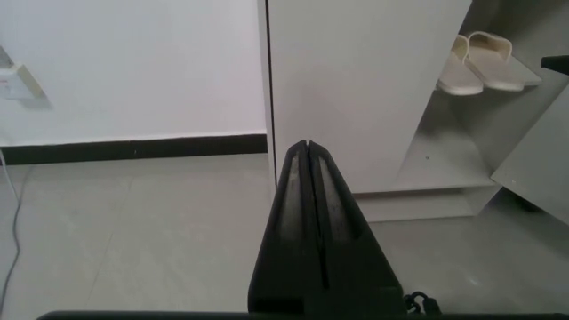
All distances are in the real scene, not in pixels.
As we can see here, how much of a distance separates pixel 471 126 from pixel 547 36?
0.20m

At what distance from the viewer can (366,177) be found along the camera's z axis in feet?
1.59

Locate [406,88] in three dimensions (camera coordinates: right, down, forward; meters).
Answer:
(0.157, -0.093, 0.359)

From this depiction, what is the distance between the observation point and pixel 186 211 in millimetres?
627

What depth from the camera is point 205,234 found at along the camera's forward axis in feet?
1.96

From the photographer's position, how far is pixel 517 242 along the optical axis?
23.44 inches

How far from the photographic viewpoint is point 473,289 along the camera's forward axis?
0.54m

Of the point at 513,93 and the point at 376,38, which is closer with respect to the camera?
the point at 376,38

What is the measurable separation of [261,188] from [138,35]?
1.257 feet

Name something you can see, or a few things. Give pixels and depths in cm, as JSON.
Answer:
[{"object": "floor", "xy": [133, 232], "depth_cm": 59.9}]

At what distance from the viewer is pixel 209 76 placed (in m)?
0.58

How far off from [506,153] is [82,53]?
0.78 metres

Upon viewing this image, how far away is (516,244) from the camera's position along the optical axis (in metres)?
0.59

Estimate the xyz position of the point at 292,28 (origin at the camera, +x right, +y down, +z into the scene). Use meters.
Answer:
(0.012, -0.138, 0.295)

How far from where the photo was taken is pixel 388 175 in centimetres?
48.7

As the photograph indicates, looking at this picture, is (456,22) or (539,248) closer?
(456,22)

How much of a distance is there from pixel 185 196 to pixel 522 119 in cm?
64.8

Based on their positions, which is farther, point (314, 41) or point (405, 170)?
point (405, 170)
